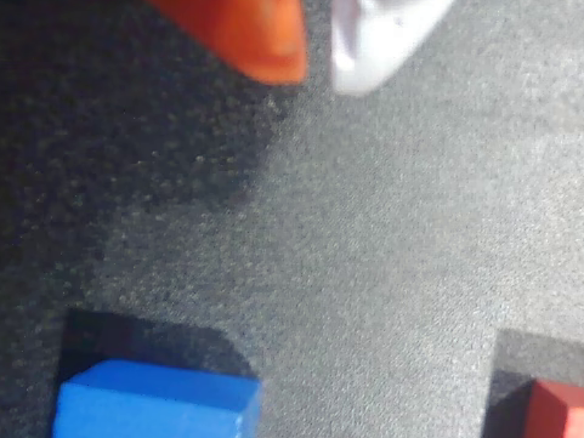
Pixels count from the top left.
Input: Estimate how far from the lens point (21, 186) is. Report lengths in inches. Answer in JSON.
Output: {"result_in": 6.7}
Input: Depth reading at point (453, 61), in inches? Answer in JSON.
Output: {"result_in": 6.4}
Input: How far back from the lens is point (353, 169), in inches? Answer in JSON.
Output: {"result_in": 6.4}
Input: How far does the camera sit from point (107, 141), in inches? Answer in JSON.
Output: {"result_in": 6.7}
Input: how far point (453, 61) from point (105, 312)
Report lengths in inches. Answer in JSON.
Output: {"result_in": 3.5}
